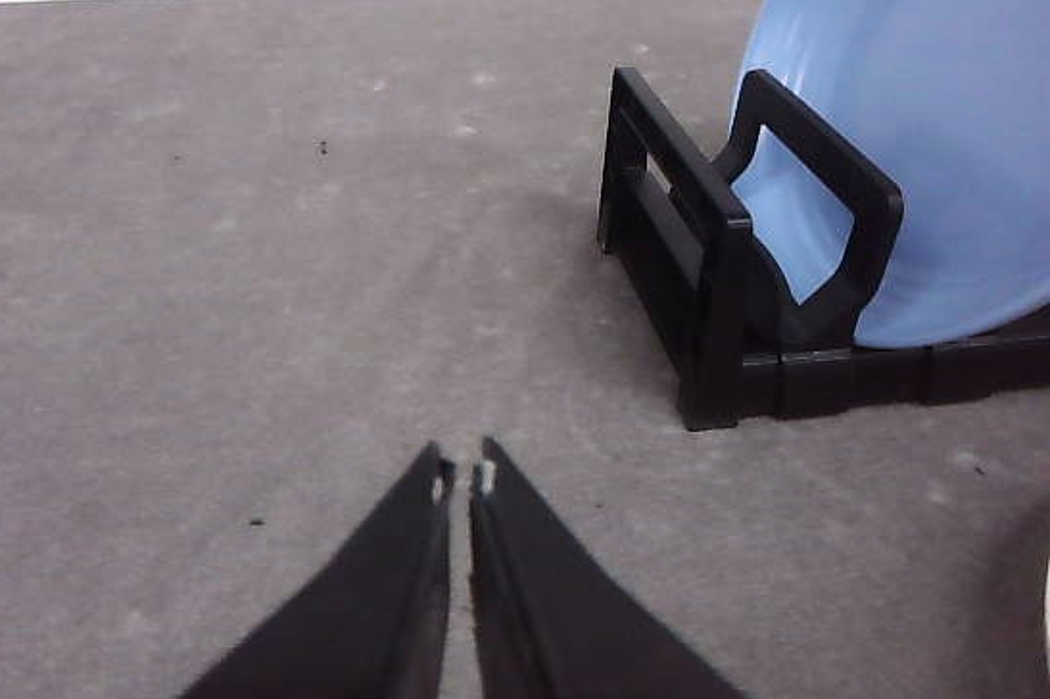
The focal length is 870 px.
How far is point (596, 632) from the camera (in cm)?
7.8
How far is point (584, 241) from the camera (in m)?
0.39
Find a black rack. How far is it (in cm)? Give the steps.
Pixel: (753, 354)
Edge pixels: (805, 104), (838, 412)
Span in the image = sqrt((838 - 805)^2 + (412 - 104)^2) = 310 px
True span ≈ 10.5 cm
Depth = focal length * true span / span in the image = 870 * 10.5 / 310 = 29.5 cm
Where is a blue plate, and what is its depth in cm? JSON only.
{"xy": [906, 8], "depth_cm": 33.3}
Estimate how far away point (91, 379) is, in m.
0.32
